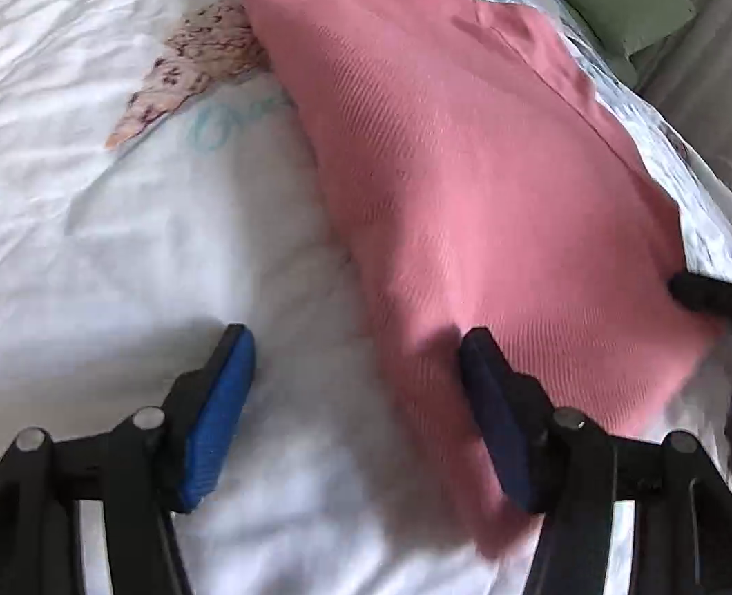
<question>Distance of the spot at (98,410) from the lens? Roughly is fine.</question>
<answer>93 mm.</answer>
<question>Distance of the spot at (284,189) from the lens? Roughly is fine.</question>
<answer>143 mm.</answer>
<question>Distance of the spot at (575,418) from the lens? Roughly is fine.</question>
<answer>78 mm.</answer>
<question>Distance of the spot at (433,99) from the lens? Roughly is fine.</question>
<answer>136 mm.</answer>
